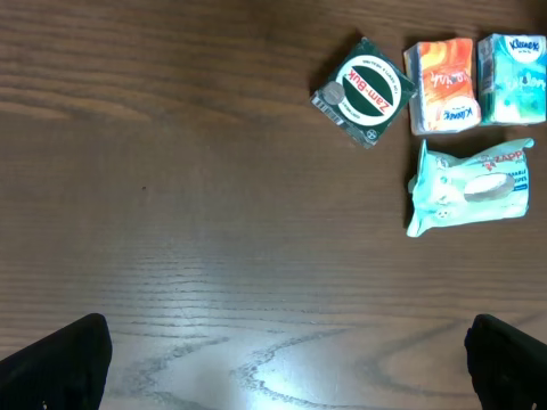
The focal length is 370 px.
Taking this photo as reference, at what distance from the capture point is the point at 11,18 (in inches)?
11.11

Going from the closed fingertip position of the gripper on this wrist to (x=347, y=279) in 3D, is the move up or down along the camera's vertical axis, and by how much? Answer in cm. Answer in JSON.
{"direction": "down", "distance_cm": 3.2}

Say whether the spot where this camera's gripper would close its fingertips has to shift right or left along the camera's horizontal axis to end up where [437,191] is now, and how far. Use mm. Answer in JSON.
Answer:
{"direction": "right", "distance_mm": 131}

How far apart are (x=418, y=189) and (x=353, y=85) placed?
0.324 ft

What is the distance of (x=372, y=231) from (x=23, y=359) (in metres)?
0.288

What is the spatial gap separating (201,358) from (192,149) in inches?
6.89

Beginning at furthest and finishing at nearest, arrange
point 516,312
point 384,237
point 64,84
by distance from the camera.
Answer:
1. point 516,312
2. point 384,237
3. point 64,84

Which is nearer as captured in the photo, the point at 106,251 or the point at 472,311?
the point at 106,251

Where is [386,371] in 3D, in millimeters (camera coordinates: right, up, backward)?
(105, -154, -336)

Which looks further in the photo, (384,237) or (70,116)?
(384,237)

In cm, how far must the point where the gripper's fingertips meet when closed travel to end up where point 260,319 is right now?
23.3

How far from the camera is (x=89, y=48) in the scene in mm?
290

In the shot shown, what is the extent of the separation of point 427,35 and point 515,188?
0.501 ft

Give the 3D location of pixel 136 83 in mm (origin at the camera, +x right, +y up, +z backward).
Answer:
(-108, 96, -295)

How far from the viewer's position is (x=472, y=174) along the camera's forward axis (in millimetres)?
293

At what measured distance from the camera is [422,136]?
12.85 inches

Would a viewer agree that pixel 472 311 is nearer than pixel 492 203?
No

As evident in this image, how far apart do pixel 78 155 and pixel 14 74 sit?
0.246 ft

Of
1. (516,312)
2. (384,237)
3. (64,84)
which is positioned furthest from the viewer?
(516,312)

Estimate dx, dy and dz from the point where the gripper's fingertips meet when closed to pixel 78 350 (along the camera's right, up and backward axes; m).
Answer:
(-0.047, 0.000, 0.009)

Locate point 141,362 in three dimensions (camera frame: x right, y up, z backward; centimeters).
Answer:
(-10.9, -13.1, -30.9)

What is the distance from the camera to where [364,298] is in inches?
12.95

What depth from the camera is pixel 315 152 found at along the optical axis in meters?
0.316

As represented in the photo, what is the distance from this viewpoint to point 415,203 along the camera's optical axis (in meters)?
0.303

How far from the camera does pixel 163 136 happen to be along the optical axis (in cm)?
30.0

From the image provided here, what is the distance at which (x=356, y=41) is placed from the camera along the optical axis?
0.315 m

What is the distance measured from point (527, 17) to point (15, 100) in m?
0.445
